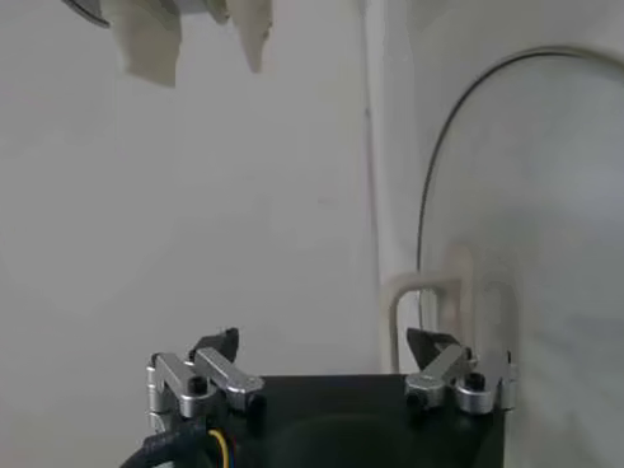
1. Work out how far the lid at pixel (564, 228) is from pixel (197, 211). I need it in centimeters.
44.0 centimeters.
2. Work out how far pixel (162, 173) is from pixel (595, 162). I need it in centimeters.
47.6 centimeters.
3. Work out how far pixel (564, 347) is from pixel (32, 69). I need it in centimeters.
60.7 centimeters.
